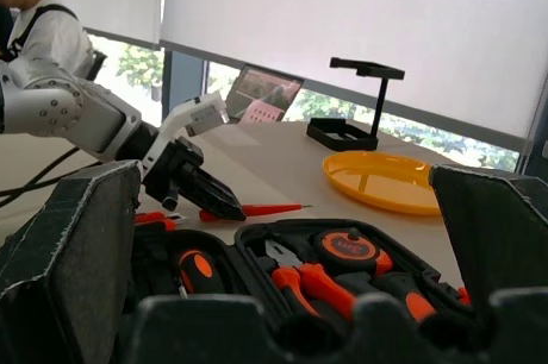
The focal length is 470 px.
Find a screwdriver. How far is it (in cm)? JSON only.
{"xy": [199, 275], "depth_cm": 33.5}
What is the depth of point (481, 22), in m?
0.92
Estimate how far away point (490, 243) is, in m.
0.08
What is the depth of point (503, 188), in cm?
7.7
